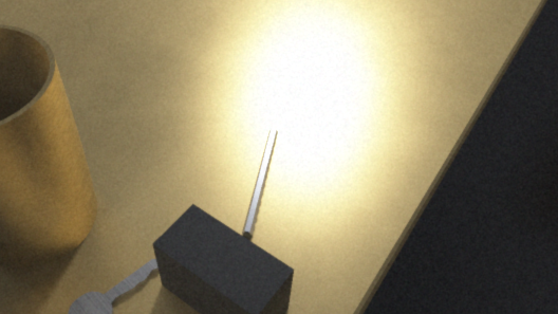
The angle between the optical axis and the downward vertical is 41 degrees.
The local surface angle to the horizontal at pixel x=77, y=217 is 88 degrees.
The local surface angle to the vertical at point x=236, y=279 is 90 degrees.
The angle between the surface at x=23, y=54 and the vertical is 0 degrees.
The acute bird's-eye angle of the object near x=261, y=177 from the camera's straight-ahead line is 7 degrees.
